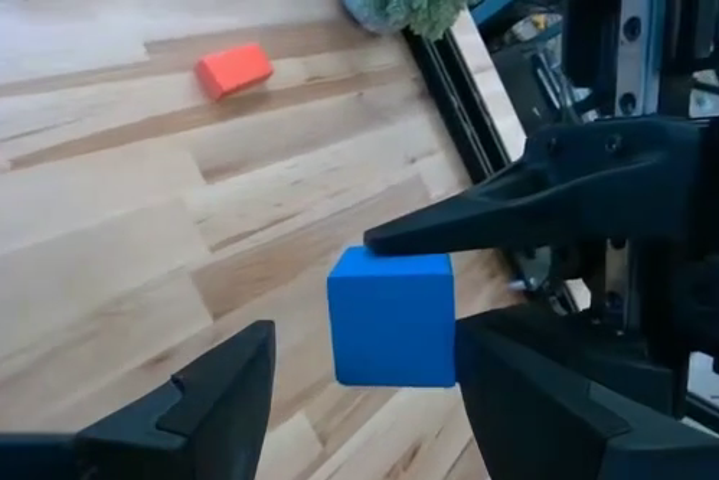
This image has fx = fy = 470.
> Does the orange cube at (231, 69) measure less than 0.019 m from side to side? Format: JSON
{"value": false}
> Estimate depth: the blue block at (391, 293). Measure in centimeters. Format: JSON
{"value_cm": 11.4}
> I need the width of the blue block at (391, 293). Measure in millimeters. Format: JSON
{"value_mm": 30}
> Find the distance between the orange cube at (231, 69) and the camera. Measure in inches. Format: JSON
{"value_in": 14.4}
